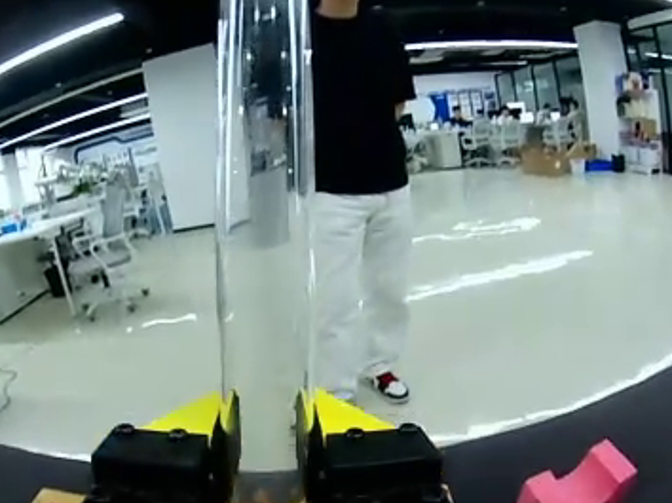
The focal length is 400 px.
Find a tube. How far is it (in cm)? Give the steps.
Position in the image: (262, 177)
Edge pixels: (217, 282), (310, 282)
Apparent span = 310 - 217 = 93 px
Physical span ≈ 2.0 cm
Distance = focal length × physical span / apparent span = 400 × 2.0 / 93 = 8.6 cm
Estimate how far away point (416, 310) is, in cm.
215.3
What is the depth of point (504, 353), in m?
1.578
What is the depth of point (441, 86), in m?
5.591
